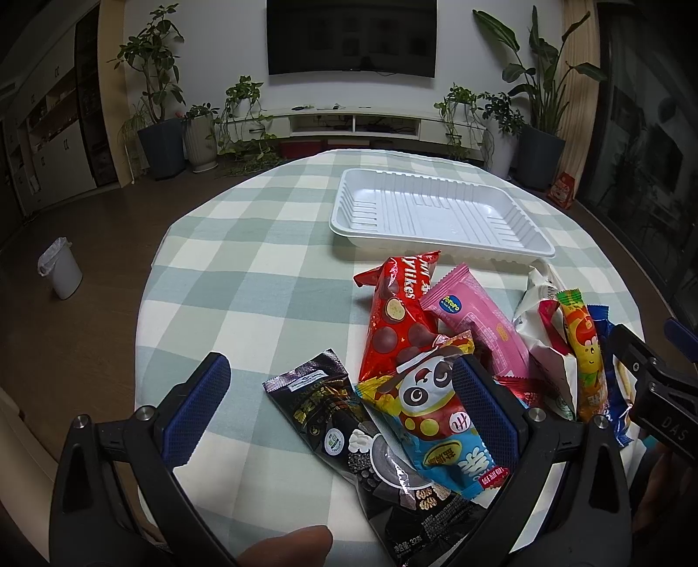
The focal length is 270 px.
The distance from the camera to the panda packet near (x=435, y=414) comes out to 128 mm.
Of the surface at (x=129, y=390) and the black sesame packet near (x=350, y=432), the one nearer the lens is the black sesame packet near (x=350, y=432).
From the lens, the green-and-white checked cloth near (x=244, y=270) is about 276 mm away.
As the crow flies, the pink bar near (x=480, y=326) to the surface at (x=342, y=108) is 2300 mm.
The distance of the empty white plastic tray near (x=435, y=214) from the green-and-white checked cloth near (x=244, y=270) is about 277 mm.
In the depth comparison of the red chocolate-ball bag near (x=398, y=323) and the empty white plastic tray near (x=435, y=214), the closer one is the red chocolate-ball bag.
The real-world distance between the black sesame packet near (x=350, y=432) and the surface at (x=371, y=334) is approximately 75 mm.
